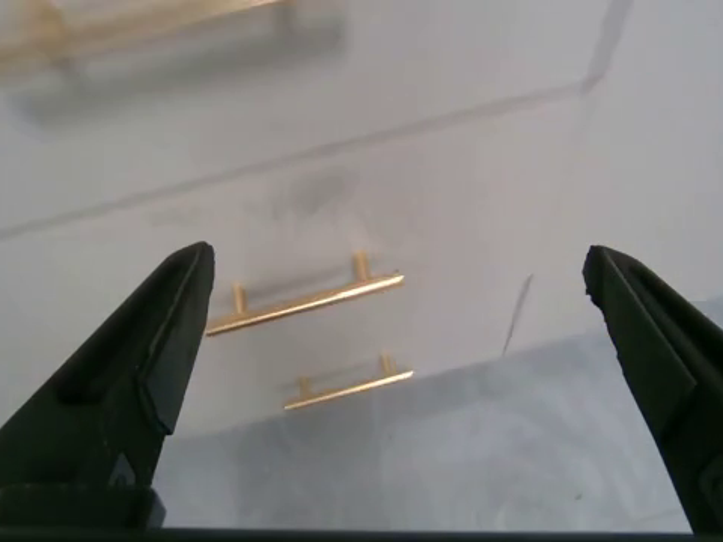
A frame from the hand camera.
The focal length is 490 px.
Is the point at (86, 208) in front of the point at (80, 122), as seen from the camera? no
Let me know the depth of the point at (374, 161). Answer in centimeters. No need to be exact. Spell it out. thirty centimetres
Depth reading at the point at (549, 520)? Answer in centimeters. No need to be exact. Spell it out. sixty-five centimetres
